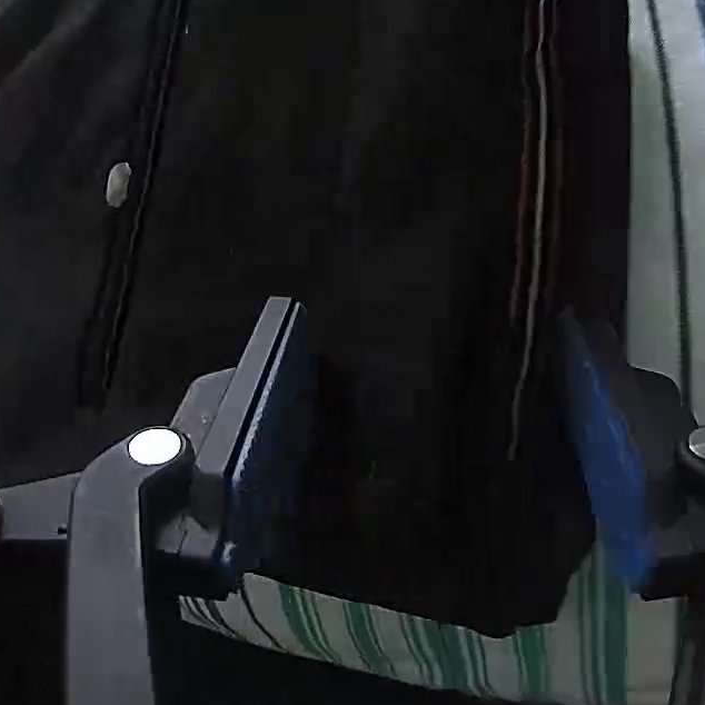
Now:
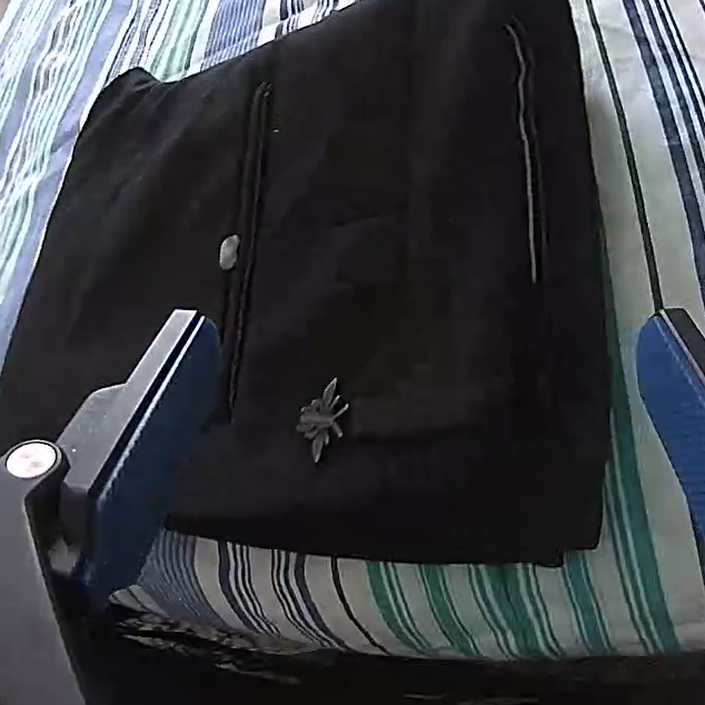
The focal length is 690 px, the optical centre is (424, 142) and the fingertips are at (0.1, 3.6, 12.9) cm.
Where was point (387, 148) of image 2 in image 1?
[327, 56]
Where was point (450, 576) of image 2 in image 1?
[378, 614]
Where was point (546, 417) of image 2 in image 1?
[505, 471]
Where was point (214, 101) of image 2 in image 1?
out of view
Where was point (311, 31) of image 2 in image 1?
out of view
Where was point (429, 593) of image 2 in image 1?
[351, 622]
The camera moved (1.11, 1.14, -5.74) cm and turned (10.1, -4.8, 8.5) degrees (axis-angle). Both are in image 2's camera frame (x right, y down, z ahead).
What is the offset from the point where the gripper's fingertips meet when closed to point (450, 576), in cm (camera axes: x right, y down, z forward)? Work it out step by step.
Match in image 1: (378, 614)
Lens distortion: large, but it mostly cancels out here
Without the rotation = (378, 614) rotated by (-10.1, 4.8, -8.5) degrees = (525, 818)
Shift in y = 818 - 576 = 242 px
Pixels from centre = 818 - 142 = 676 px
Depth = (focal length · move down - pixels from centre · move ahead) / shift = (690 · 1.14 - 676 · (-5.74)) / 242 = (786.6 - (-3880.24)) / 242 = 4666.84 / 242 = 19.3 cm
Right of the camera ≈ 0.9 cm
Down from the camera ≈ 14.2 cm
Offset = (right, down, depth) - fingertips = (0.9, 14.2, 19.3) - (0.1, 3.6, 12.9) = (0.8, 10.6, 6.4) cm
Would the fingertips close on that exact spot? no
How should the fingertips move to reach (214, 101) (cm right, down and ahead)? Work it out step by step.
Match in image 1: out of view, so can't triangulate
Depth by eye ≈ 27.4 cm
Right of the camera ≈ -8.7 cm
Down from the camera ≈ -1.7 cm
Offset = (right, down, depth) - fingertips = (-8.7, -1.7, 27.4) - (0.1, 3.6, 12.9) = (-8.8, -5.3, 14.5) cm
Would the fingertips close on that exact spot? no
